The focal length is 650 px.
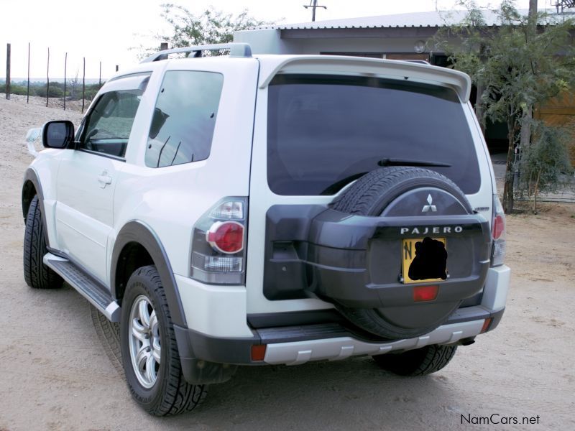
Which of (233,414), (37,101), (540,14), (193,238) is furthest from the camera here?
(37,101)

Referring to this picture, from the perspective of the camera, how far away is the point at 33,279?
5.61 m

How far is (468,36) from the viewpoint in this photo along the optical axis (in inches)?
534

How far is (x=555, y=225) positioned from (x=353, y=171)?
27.7 ft

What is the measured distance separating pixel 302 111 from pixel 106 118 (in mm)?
2015

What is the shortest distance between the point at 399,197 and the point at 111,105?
2.46m

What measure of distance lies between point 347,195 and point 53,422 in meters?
1.90

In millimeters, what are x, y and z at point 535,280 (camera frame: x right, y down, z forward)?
(2647, 695, 6973)

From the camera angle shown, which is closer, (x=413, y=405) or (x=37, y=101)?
(x=413, y=405)

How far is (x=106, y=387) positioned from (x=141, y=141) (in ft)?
4.72

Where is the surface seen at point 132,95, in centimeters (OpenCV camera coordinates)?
(-96, -75, 406)

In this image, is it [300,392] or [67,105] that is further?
[67,105]

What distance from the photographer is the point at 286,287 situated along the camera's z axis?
2.93m

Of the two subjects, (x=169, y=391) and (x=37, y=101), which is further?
(x=37, y=101)

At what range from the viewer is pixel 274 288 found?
9.55ft

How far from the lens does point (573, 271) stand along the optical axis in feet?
24.6

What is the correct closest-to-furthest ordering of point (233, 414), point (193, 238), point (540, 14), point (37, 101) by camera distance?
point (193, 238), point (233, 414), point (540, 14), point (37, 101)

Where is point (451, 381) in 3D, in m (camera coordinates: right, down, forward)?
(1.04, 1.05, 4.14)

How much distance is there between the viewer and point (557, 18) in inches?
464

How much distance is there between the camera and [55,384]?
3.79 metres

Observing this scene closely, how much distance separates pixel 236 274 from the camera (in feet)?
9.33

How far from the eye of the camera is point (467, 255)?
2.99 m

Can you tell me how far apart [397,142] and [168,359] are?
1.54 meters
